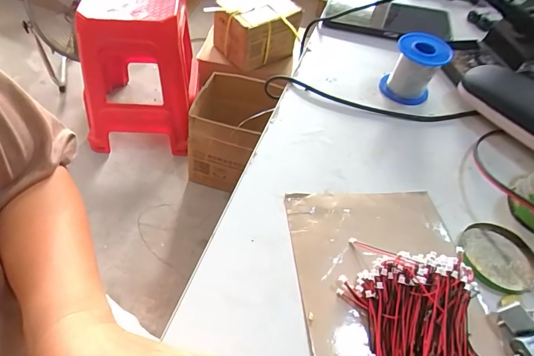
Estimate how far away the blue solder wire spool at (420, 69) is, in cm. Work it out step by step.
Opposite edges: (431, 34), (400, 104)
Actual size ≈ 8.5 cm
Apparent size = √((431 - 400)² + (104 - 34)²) = 77 px
Focal length ≈ 370 px
Depth = focal length · actual size / apparent size = 370 · 8.5 / 77 = 40.8 cm
